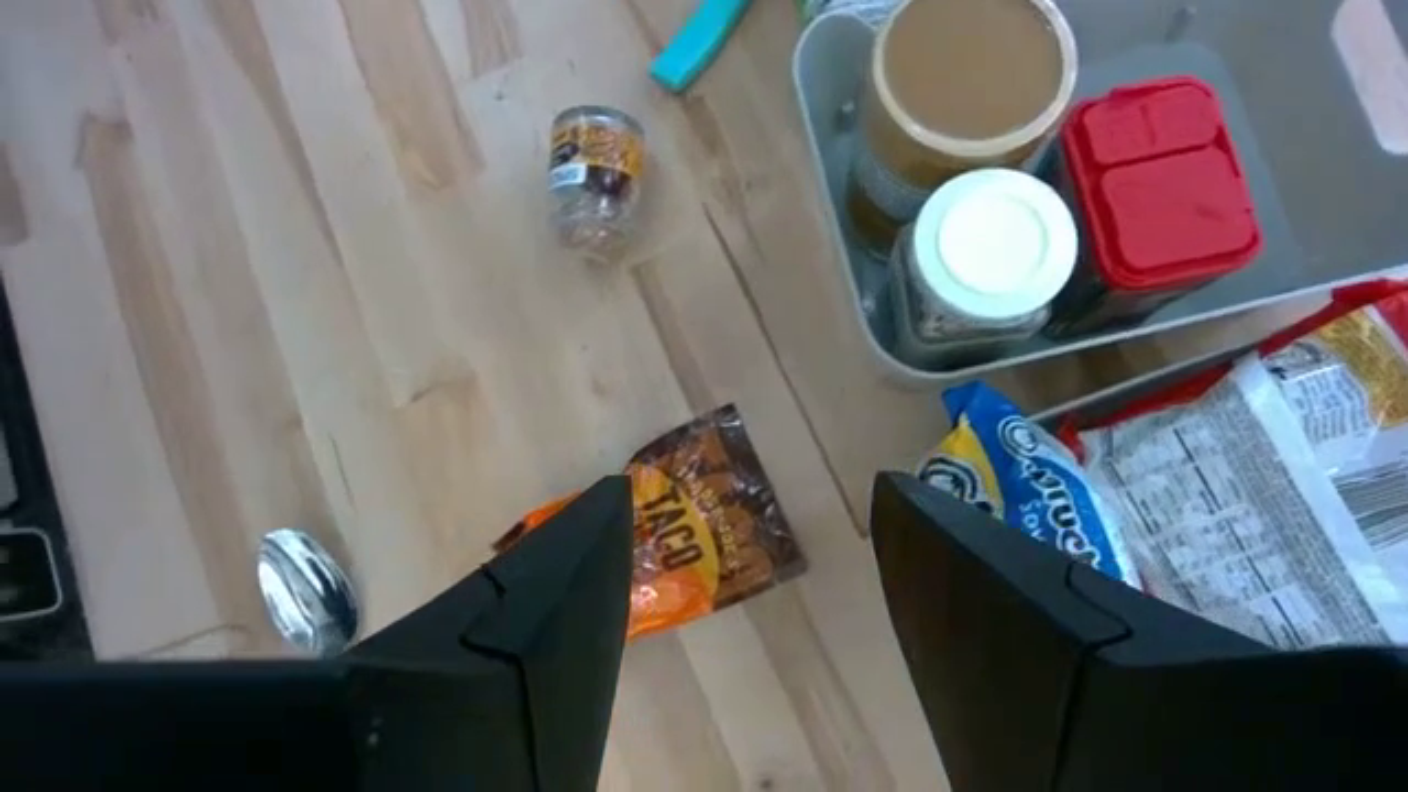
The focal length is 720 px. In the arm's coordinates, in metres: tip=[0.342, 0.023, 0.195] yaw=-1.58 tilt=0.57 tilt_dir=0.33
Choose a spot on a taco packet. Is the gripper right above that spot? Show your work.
Taco packet: at (685, 529)
Spot straight below the gripper: (821, 513)
Error right in the image ~ -0.058 m
Error up in the image ~ -0.007 m
Image right, in the arm's axes = (cos(yaw), sin(yaw)) = (cos(-1.58), sin(-1.58)) = (-0.009, -1.000)
Image up, in the arm's axes = (-sin(yaw), cos(yaw)) = (1.000, -0.009)
Move = error right * image right + error up * image up = -0.058 * (-0.009, -1.000) + (-0.007) * (1.000, -0.009) = (-0.006, 0.058) m
New position = tip + move = (0.342, 0.023) + (-0.006, 0.058) = (0.336, 0.081) m
Distance to move = sqrt((-0.006)**2 + 0.058**2) = 0.058 m
Lined up (within 0.02 m)? 0.058 >= 0.02, so no
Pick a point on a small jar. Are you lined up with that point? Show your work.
Small jar: at (597, 172)
Spot straight below the gripper: (821, 513)
Error right in the image ~ -0.087 m
Error up in the image ~ 0.141 m
Image right, in the arm's axes = (cos(yaw), sin(yaw)) = (cos(-1.58), sin(-1.58)) = (-0.009, -1.000)
Image up, in the arm's axes = (-sin(yaw), cos(yaw)) = (1.000, -0.009)
Move = error right * image right + error up * image up = -0.087 * (-0.009, -1.000) + 0.141 * (1.000, -0.009) = (0.142, 0.086) m
New position = tip + move = (0.342, 0.023) + (0.142, 0.086) = (0.484, 0.109) m
Distance to move = sqrt(0.142**2 + 0.086**2) = 0.166 m
Lined up (within 0.02 m)? 0.166 >= 0.02, so no
